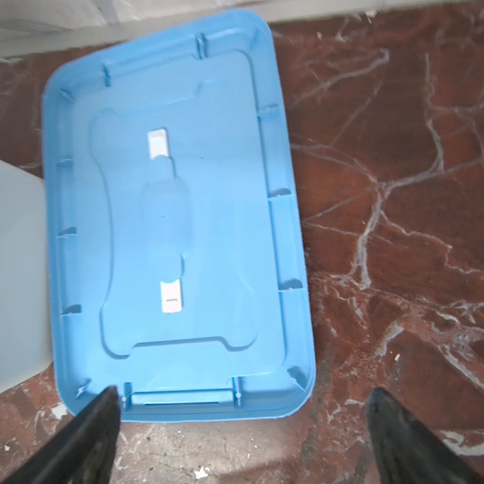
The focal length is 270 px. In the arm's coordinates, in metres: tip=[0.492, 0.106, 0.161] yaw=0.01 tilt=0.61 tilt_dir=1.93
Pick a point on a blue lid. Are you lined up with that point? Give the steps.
Blue lid: at (181, 321)
Where the gripper would land if it went straight down: (276, 324)
Gap right in the image ≈ -0.088 m
Gap up in the image ≈ 0.000 m
Image right, in the arm's axes = (cos(yaw), sin(yaw)) = (cos(0.01), sin(0.01)) = (1.000, 0.010)
Image up, in the arm's axes = (-sin(yaw), cos(yaw)) = (-0.010, 1.000)
Move = gap right × image right + gap up × image up = -0.088 × (1.000, 0.010) + 0.000 × (-0.010, 1.000) = (-0.088, -0.001) m
New position = tip + move = (0.492, 0.106) + (-0.088, -0.001) = (0.404, 0.105) m
Distance to move = √((-0.088)² + (-0.001)²) = 0.088 m
Lined up (within 0.02 m)? 0.088 ≥ 0.02, so no
